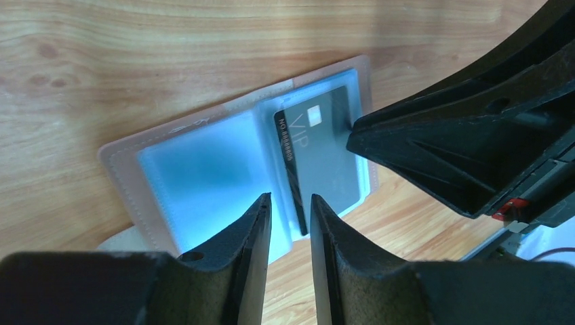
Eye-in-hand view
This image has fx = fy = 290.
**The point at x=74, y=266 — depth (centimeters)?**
3.2 cm

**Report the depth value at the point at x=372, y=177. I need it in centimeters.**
23.3 cm

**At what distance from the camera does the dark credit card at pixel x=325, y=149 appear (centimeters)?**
18.3 cm

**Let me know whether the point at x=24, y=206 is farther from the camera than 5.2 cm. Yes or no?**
Yes

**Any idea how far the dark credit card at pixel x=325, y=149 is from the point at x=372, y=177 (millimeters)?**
68 mm

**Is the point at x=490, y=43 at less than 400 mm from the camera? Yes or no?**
Yes

